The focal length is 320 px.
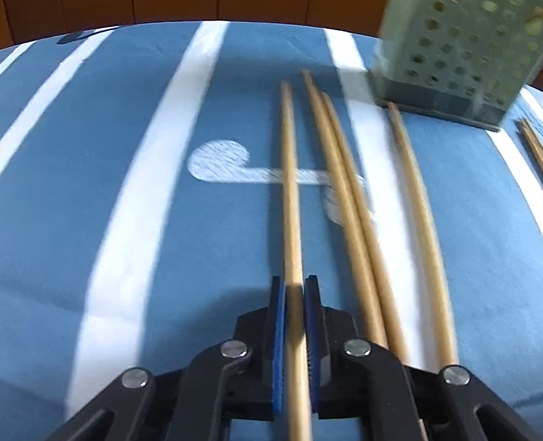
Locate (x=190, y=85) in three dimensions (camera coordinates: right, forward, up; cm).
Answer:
(-5.9, 21.2, 9.6)

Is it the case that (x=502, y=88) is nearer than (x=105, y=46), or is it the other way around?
(x=502, y=88)

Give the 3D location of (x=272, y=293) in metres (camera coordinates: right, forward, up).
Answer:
(0.000, 0.107, -0.024)

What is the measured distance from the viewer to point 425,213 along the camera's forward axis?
0.499ft

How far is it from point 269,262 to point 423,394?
86 mm

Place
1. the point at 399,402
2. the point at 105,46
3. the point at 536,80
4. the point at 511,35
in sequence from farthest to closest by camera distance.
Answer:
the point at 536,80
the point at 105,46
the point at 511,35
the point at 399,402

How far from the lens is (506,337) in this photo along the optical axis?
0.384 ft

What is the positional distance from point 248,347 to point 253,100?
0.170m

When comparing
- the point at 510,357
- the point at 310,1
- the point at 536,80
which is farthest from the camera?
the point at 536,80

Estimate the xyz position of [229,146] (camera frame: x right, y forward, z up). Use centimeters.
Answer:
(-2.4, 17.6, 4.1)

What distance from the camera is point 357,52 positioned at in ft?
0.878

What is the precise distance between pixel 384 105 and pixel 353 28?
1.211 meters

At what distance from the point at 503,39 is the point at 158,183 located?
241mm

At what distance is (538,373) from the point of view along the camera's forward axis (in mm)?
104

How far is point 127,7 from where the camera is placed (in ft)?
3.390

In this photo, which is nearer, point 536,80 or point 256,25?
point 256,25

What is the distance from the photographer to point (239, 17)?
112.1cm

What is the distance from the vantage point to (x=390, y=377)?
62 mm

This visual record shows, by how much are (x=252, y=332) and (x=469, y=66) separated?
0.729ft

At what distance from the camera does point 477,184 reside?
17.7 cm

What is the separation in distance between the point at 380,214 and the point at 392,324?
0.059m

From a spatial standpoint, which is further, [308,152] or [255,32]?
[255,32]

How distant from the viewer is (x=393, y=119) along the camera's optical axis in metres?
0.201
